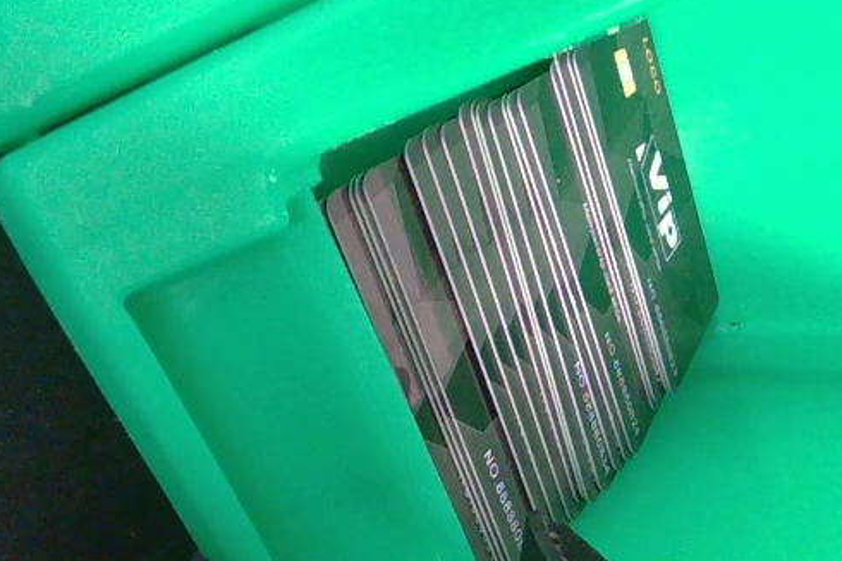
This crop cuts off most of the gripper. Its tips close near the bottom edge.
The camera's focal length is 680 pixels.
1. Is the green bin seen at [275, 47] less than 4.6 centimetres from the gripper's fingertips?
nope
